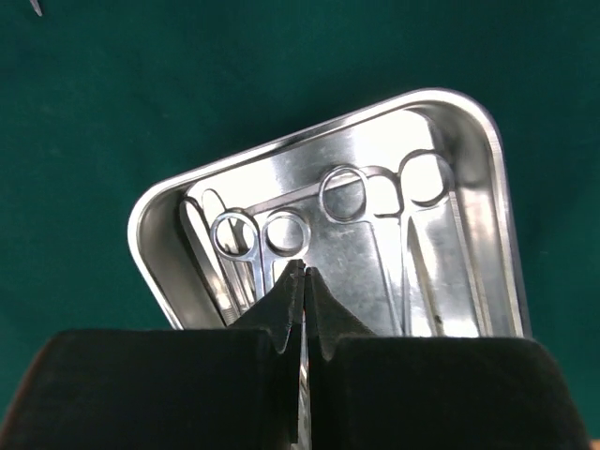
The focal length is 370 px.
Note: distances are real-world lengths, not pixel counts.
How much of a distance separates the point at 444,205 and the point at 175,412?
0.619ft

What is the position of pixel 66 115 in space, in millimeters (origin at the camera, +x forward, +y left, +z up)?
(183, 121, 57)

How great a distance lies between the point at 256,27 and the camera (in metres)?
0.17

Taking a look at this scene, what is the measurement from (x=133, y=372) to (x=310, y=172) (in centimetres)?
16.6

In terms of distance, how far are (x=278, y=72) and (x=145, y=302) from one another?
15.2 cm

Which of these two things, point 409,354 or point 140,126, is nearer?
point 409,354

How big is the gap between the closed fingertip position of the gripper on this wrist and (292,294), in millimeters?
43

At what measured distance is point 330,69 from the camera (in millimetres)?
174

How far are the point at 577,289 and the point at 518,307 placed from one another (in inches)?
2.84

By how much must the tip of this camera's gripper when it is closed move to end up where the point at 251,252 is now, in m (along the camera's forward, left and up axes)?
(0.058, 0.030, 0.005)

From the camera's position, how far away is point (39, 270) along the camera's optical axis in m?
0.21

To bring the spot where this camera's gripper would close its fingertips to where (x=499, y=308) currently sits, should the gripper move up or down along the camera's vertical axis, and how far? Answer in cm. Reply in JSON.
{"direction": "down", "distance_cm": 2.7}

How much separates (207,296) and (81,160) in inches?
3.93

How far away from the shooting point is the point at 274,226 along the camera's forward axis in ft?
0.66

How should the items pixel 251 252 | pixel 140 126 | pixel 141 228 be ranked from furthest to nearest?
pixel 251 252
pixel 140 126
pixel 141 228

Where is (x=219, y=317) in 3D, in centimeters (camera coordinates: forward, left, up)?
(22.1, 5.2, -5.4)

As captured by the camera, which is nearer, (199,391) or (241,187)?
(199,391)

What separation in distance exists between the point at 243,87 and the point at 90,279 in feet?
0.47

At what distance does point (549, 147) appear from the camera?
7.27 inches

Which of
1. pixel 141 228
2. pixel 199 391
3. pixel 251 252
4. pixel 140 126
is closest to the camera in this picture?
pixel 199 391

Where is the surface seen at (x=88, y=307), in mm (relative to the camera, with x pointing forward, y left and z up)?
(221, 132, -48)

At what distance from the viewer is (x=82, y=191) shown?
0.643ft

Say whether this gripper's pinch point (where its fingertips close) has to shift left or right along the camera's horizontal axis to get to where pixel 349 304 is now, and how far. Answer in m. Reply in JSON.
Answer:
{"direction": "right", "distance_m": 0.027}

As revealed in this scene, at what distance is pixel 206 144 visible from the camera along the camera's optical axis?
0.19 m

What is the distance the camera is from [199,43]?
171 mm

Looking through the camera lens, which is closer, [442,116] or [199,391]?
[199,391]

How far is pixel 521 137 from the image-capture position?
0.601 feet
